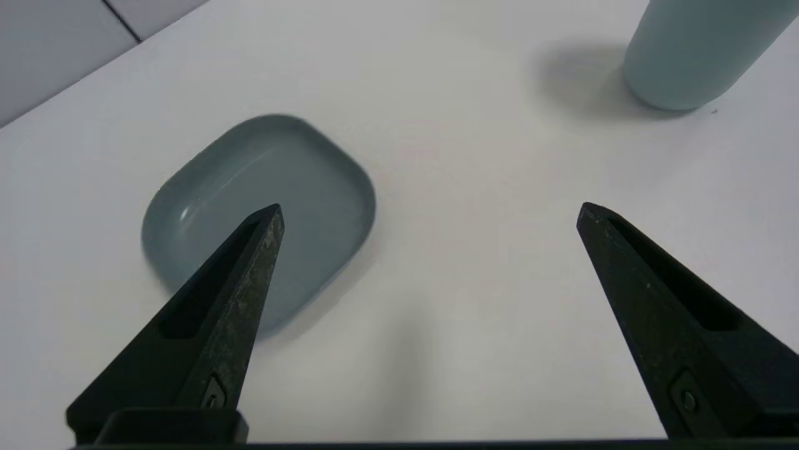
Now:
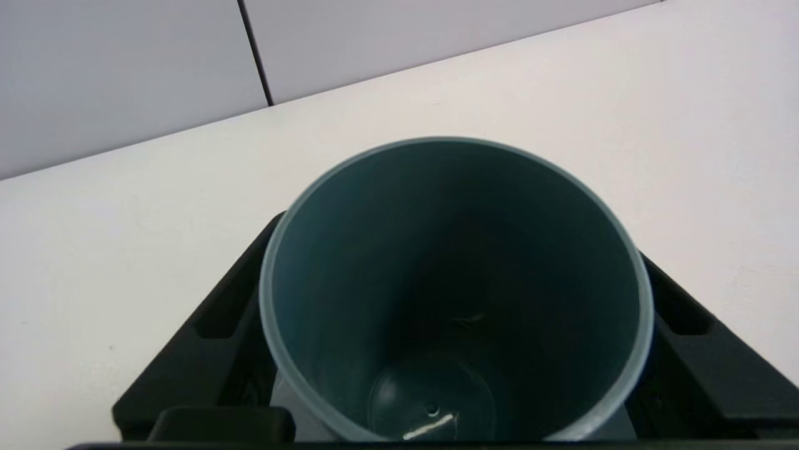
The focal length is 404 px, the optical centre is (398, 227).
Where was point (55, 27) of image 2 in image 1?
out of view
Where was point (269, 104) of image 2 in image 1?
[138, 41]
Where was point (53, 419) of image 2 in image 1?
[65, 283]
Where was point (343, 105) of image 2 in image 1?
[198, 28]
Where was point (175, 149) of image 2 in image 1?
[76, 99]
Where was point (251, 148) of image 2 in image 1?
[135, 84]
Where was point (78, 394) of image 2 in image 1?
[73, 268]
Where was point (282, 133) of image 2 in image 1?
[155, 65]
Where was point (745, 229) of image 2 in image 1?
[489, 58]
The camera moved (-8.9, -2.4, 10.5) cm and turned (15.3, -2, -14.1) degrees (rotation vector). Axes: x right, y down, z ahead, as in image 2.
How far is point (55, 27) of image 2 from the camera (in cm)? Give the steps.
Same point in image 1: out of view, so can't triangulate
Depth ~ 21.6 cm
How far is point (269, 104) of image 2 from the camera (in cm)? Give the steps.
Same point in image 1: (138, 41)
Lens distortion: small
Corrected for the turn = (138, 41) rotated by (-15.3, 2, 14.1) degrees = (215, 113)
Disparity in x = 215 - 269 = -54 px
Pixels from centre = 215 - 398 = -183 px
Depth = (focal length * move right - pixels from centre * move ahead) / disparity = (404 * (-8.9) - (-183) * 10.5) / (-54) = (-3595.6 - (-1921.5)) / (-54) = -1674.1 / (-54) = 31.0 cm
